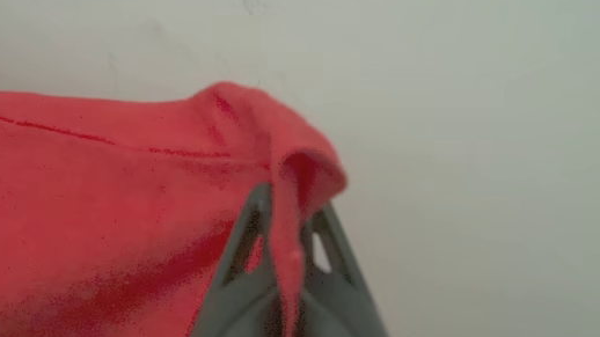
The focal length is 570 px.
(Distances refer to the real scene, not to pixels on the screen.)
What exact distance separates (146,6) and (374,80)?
111 millimetres

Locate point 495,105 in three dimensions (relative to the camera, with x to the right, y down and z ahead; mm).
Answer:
(80, -26, 237)

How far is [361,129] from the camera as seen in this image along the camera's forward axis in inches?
9.79

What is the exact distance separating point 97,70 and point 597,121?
222 millimetres

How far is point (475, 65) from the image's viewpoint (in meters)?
0.246

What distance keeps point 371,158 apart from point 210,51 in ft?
0.285

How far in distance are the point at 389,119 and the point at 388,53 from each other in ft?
0.105

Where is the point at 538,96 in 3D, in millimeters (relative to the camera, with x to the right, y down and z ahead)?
(98, -30, 236)

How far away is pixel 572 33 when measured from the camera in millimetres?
243

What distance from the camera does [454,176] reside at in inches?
9.57

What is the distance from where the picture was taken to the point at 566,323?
0.254 m

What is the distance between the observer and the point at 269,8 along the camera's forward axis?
266 mm

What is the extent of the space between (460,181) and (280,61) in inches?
3.72

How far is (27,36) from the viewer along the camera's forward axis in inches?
10.88

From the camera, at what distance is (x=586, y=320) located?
0.821 feet

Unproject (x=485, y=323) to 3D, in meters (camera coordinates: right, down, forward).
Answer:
(0.086, 0.072, 0.266)

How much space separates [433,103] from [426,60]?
2.2 centimetres

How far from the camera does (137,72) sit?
0.263 meters
